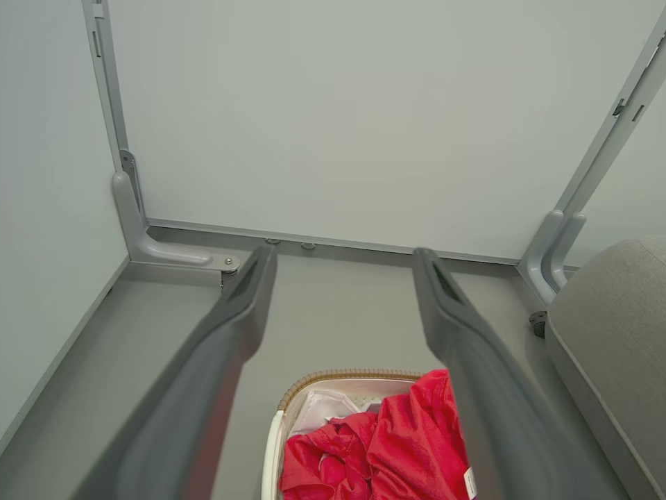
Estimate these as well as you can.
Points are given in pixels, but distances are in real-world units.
Give an estimate of the distance between the spot at pixel (x=613, y=363) and the spot at pixel (x=152, y=182). -> about 90.1 centimetres
Based on this photo, what's the distance between the spot at pixel (x=94, y=103) and the spot at pixel (x=68, y=183)? -> about 12.9 centimetres
Which of the two, the spot at pixel (x=152, y=182) or the spot at pixel (x=68, y=183), is further from the camera? -> the spot at pixel (x=152, y=182)
What is the depth value of the spot at pixel (x=387, y=130)? -> about 67.0 centimetres
